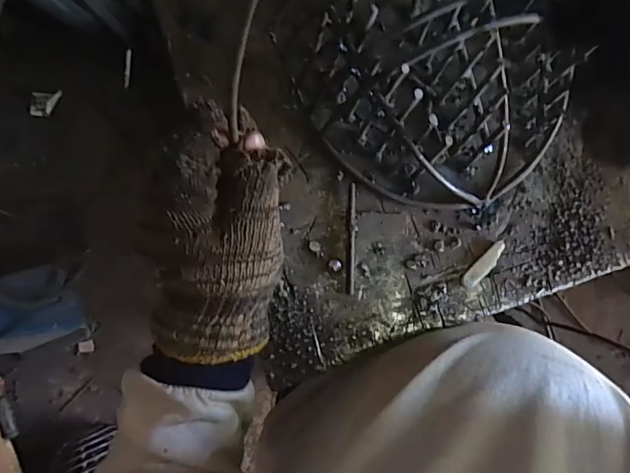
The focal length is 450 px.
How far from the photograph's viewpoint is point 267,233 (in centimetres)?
27.6

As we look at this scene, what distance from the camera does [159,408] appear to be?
276 millimetres

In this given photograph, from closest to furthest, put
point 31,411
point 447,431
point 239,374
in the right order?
point 447,431 → point 239,374 → point 31,411

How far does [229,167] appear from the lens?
0.268 m

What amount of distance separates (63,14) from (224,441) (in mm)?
1258

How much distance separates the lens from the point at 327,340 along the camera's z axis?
0.348 metres

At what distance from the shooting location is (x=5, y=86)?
1251 millimetres

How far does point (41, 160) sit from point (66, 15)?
1.395 ft

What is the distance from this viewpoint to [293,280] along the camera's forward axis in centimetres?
35.1

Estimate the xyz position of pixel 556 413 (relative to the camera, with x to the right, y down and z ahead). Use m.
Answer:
(0.126, 0.093, 0.229)

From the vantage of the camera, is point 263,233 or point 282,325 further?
point 282,325

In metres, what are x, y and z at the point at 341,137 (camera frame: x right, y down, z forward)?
(0.022, -0.079, 0.365)

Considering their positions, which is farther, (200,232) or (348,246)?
(348,246)

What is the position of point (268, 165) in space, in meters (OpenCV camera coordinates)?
(-0.027, -0.042, 0.270)

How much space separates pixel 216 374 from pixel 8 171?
1.304 metres

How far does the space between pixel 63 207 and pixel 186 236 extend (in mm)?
1186

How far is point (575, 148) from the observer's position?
0.383 metres

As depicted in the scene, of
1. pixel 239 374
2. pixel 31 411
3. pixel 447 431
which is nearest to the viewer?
pixel 447 431

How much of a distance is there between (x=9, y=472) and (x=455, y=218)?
1.148 metres

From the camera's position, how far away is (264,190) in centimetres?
27.1

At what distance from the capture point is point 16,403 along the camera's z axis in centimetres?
117.2

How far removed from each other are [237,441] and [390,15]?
34.7 centimetres
